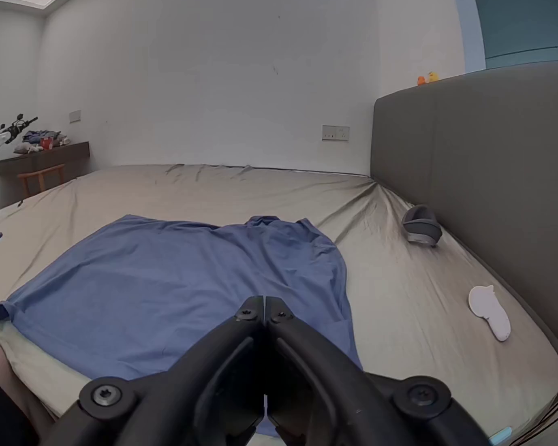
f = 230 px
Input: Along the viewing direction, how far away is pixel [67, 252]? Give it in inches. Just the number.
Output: 16.5
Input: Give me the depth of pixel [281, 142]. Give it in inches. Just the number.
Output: 55.9
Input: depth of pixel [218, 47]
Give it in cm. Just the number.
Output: 117.2
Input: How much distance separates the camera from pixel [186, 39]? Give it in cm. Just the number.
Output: 114.1
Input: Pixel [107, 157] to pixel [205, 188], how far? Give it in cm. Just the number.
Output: 126.8
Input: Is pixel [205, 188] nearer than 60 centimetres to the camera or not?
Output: no
